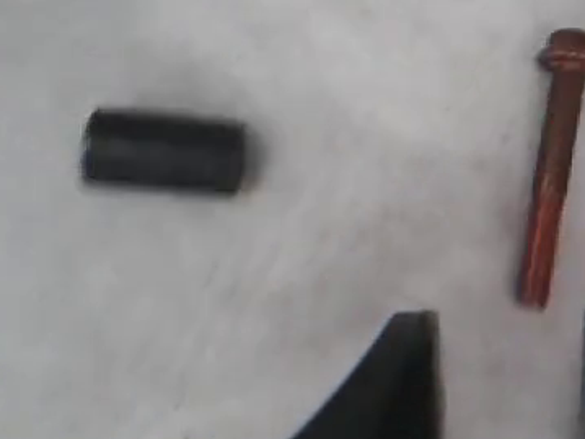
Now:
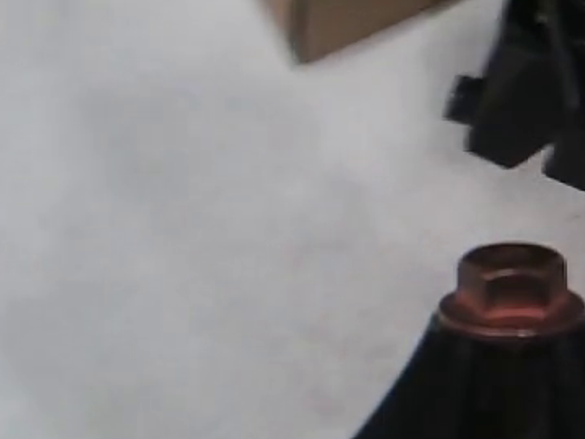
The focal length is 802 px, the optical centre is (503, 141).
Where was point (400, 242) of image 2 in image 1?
[216, 238]
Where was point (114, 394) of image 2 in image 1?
out of view
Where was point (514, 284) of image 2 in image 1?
moved
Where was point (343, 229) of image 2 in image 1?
[112, 241]
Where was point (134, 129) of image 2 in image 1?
out of view
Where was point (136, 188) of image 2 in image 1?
out of view
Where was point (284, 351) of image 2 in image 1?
out of view
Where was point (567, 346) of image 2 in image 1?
on the gripper
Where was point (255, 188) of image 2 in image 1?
out of view
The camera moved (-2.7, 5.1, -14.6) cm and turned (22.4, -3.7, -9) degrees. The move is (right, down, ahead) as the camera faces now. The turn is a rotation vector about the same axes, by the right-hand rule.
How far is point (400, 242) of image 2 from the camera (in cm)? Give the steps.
In image 1: (216, 238)
Lens distortion: small
Without the rotation = (216, 238) rotated by (-22.4, 3.7, 9) degrees = (203, 532)
Disparity in y = 532 - 242 = 290 px
Pixels from centre = 532 - 141 = 391 px
Depth = (focal length * move down - pixels from centre * move ahead) / disparity = (802 * 5.1 - 391 * (-14.6)) / 290 = (4090.2 - (-5708.6)) / 290 = 9798.8 / 290 = 33.8 cm
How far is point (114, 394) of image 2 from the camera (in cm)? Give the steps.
In image 1: out of view, so can't triangulate
Depth by eye ≈ 27.9 cm
